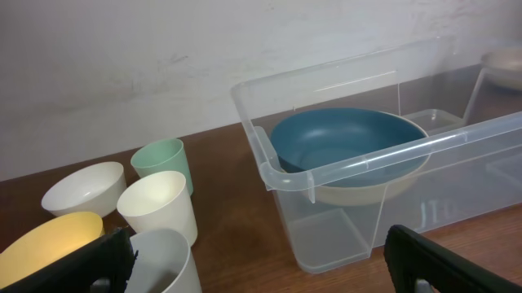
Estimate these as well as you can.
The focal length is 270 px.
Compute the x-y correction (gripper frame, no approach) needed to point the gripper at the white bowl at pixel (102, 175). left: 27.4 cm, down: 17.0 cm
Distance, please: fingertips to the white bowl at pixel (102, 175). roughly 44.8 cm
